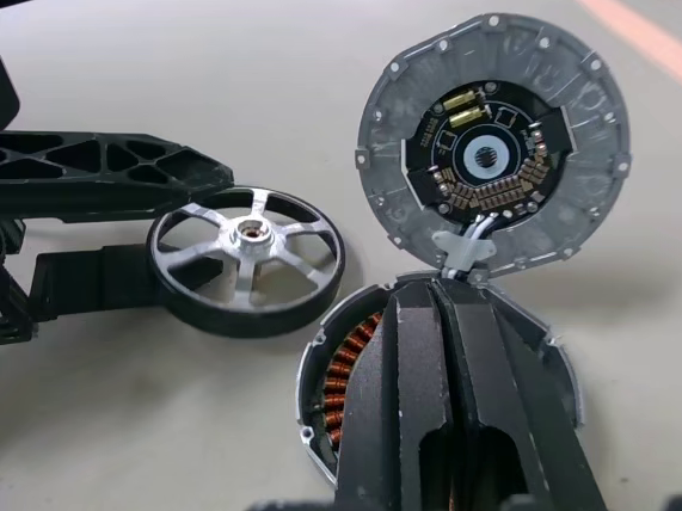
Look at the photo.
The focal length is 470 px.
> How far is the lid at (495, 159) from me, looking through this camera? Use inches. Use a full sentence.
Relative to the camera, the lid at (495, 159) sits at a depth of 6.5 in.
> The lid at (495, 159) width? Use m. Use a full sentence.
For the lid at (495, 159), the width is 0.090 m.
